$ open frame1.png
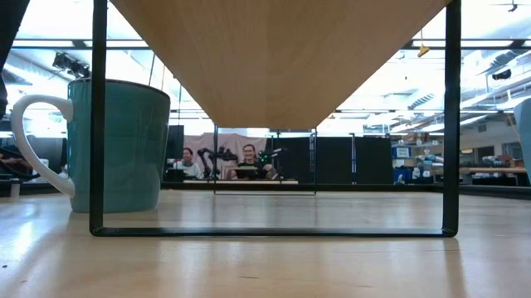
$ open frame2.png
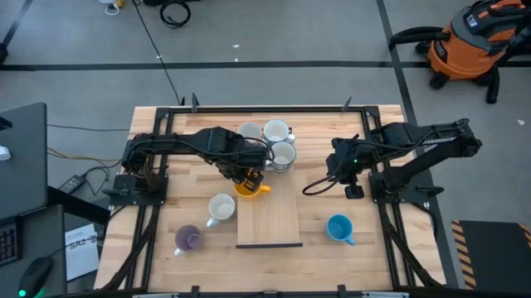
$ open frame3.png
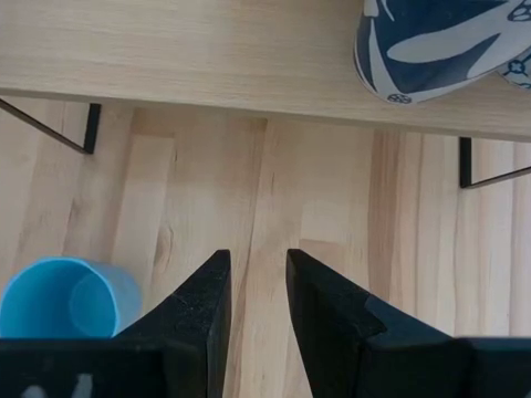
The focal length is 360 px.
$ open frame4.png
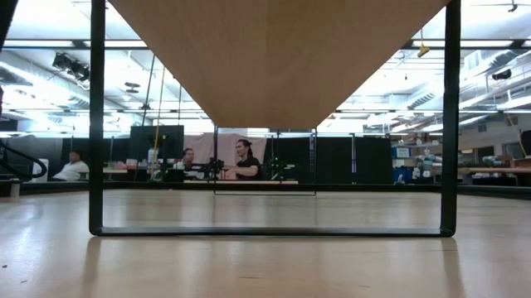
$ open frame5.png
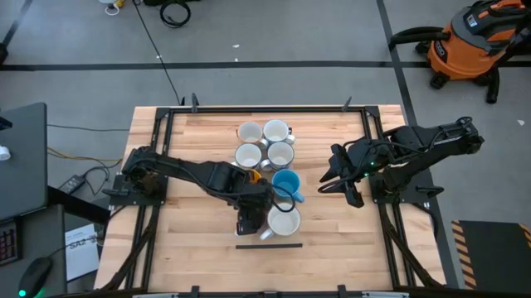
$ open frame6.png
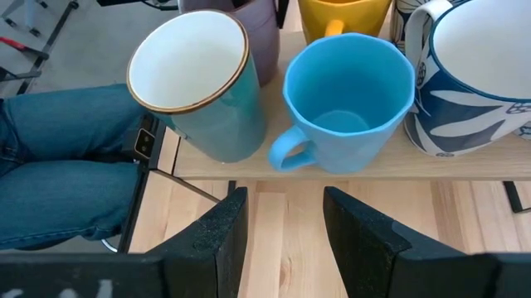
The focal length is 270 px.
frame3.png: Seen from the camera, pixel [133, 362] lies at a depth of 0.034 m.
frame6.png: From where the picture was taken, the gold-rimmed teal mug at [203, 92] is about 0.191 m away.
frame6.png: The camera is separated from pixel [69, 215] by 0.595 m.
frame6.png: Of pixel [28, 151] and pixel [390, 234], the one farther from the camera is pixel [28, 151].
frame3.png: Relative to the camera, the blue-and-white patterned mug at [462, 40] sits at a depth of 0.162 m.
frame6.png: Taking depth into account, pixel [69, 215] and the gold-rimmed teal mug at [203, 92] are 0.591 m apart.
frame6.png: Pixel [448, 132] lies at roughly 0.202 m from the camera.
